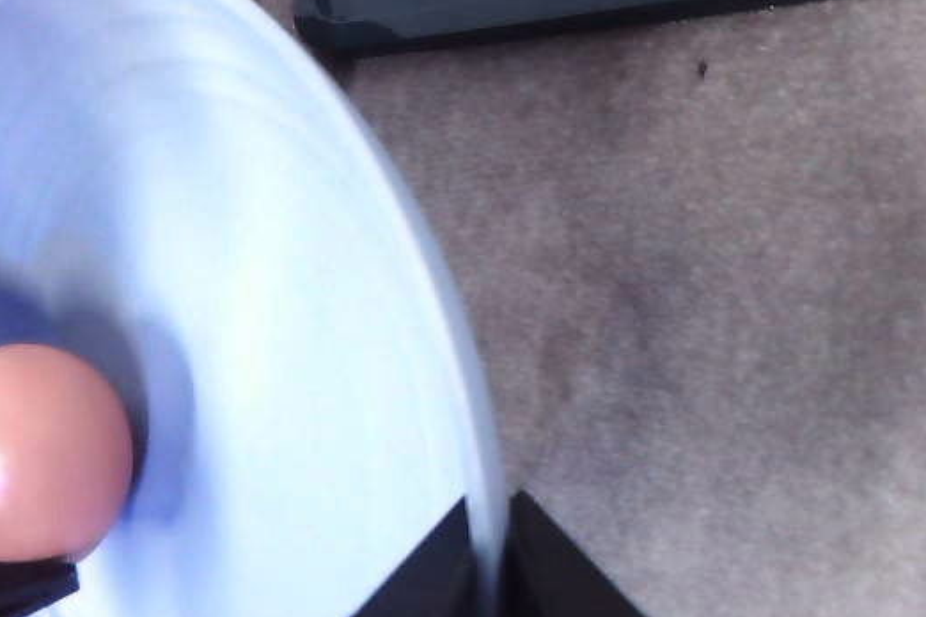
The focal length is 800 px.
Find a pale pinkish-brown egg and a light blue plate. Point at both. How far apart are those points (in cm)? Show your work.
Pale pinkish-brown egg: at (22, 460), depth ≈ 16.3 cm
Light blue plate: at (151, 194), depth ≈ 17.4 cm
Offset across the image ≈ 5.9 cm
Depth offset = 17.4 - 16.3 = 1.1 cm
Distance = √(offset across the image² + depth offset²) = √(5.9² + 1.1²) = 6.0 cm
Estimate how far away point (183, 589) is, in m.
0.182
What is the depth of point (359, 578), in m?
0.148
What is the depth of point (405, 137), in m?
0.272
